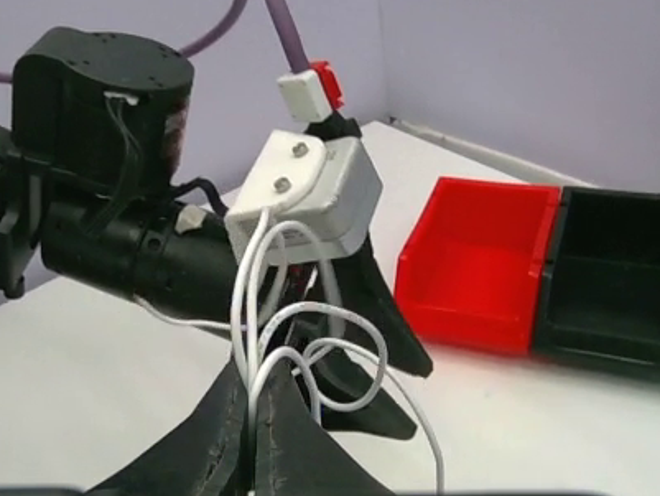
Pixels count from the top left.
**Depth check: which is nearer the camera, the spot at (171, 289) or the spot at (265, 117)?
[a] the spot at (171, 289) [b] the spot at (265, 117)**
a

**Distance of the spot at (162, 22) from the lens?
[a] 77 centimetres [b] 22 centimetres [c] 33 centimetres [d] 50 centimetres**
a

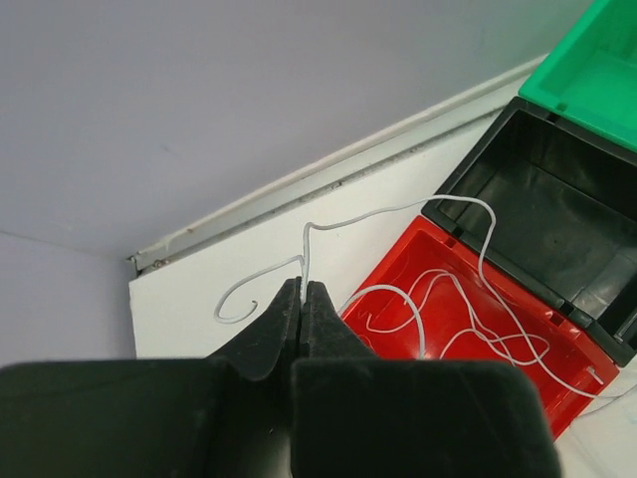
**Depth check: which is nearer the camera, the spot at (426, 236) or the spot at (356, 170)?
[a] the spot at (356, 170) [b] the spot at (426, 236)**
b

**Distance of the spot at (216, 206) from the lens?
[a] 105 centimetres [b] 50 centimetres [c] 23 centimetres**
b

